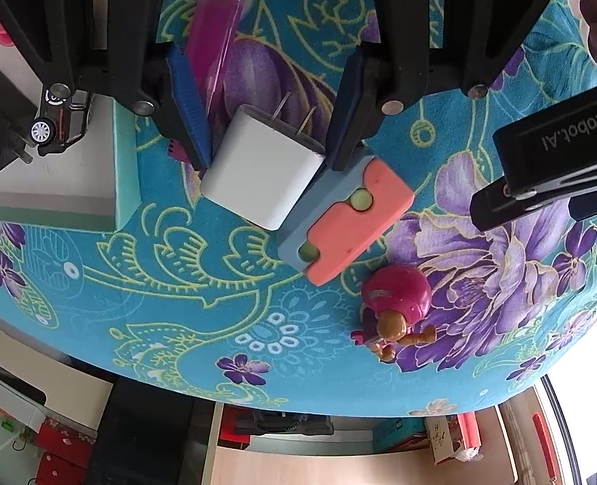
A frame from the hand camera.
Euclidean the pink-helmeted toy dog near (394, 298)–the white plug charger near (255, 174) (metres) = 0.096
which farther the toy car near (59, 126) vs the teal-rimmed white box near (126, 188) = teal-rimmed white box
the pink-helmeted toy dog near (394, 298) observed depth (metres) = 0.149
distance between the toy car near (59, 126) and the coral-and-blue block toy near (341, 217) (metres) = 0.138
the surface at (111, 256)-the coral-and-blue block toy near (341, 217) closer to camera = coral-and-blue block toy near (341, 217)
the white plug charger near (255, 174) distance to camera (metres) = 0.116
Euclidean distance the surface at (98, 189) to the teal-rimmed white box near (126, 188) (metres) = 0.037
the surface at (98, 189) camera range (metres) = 0.137
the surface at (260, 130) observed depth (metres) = 0.107
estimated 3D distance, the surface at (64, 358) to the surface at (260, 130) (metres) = 1.500
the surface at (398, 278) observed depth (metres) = 0.154
